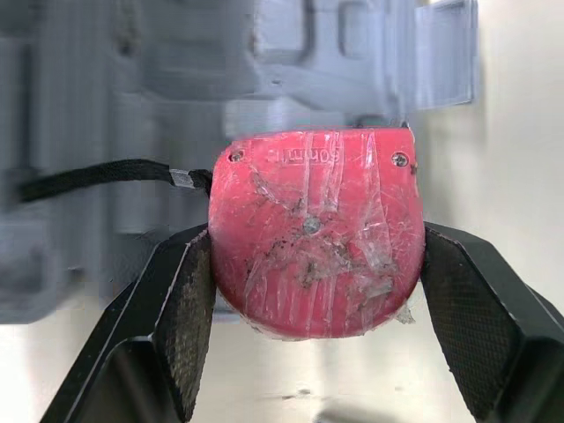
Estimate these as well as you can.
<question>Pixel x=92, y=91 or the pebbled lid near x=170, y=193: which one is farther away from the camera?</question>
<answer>I can't spot any pebbled lid.</answer>
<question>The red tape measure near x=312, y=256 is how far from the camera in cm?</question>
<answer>That's 8.5 centimetres.</answer>
